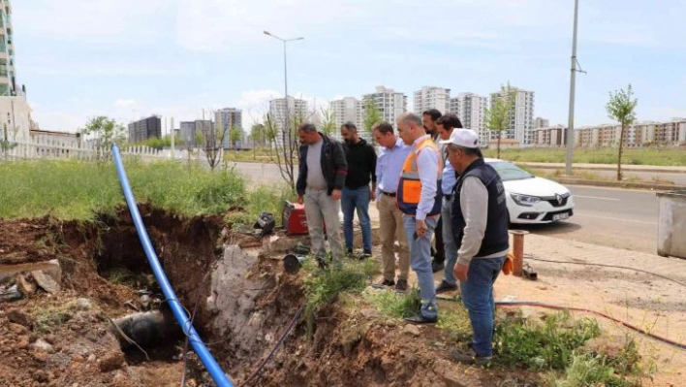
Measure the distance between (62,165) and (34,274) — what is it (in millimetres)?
6668

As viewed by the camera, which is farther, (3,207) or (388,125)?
(3,207)

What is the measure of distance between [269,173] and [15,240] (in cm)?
2063

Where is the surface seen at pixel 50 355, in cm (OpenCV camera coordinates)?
(-294, 163, 507)

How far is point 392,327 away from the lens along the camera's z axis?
14.9 ft

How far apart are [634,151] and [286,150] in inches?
2356

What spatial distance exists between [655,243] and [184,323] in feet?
25.7

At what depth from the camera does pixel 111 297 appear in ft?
25.4

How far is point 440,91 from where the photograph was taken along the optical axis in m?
53.8

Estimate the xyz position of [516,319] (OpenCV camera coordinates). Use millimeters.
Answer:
(1512, 1095, 4379)

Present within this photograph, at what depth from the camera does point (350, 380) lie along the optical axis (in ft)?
15.1

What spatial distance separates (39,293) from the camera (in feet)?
20.0

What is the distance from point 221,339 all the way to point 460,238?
15.0 ft

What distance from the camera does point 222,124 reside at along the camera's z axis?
2094 centimetres

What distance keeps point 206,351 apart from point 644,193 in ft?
49.4

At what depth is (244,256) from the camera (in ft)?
24.1

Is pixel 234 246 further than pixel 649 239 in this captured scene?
No

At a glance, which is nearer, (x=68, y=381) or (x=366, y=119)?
(x=68, y=381)

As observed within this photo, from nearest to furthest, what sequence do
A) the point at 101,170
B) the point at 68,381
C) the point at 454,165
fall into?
the point at 454,165 → the point at 68,381 → the point at 101,170

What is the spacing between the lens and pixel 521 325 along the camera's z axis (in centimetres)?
417

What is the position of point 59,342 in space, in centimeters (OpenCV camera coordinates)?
(-299, 157, 531)

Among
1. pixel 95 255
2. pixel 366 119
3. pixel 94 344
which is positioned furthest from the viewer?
pixel 366 119

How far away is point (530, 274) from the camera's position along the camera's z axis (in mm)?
6199
